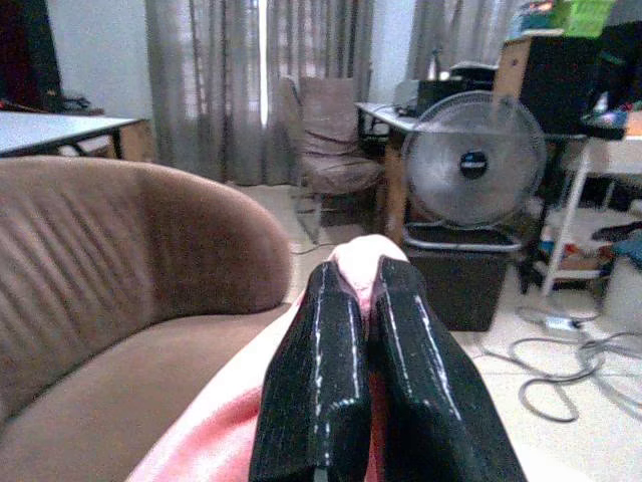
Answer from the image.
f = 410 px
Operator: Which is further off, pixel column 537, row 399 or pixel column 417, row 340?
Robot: Pixel column 537, row 399
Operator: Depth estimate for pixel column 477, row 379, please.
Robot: Approx. 2.5 in
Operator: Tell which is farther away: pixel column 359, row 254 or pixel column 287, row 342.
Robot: Pixel column 359, row 254
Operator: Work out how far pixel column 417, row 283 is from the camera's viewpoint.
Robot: Approx. 3.3 in
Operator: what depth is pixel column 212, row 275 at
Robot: Approx. 35.3 in
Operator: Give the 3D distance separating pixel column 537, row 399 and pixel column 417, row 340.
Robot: Approx. 54.2 in
